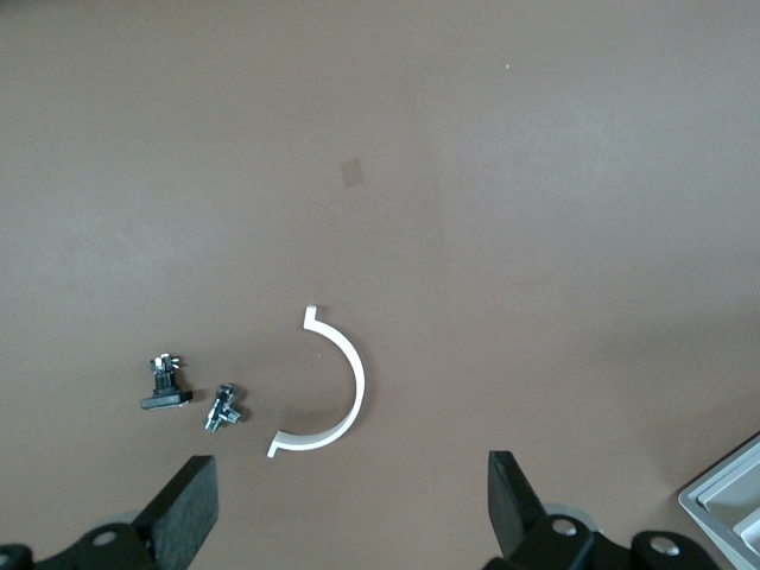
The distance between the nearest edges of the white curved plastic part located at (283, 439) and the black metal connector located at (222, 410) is 5cm.
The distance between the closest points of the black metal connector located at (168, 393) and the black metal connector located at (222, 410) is 3cm.
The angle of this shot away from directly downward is 6 deg.
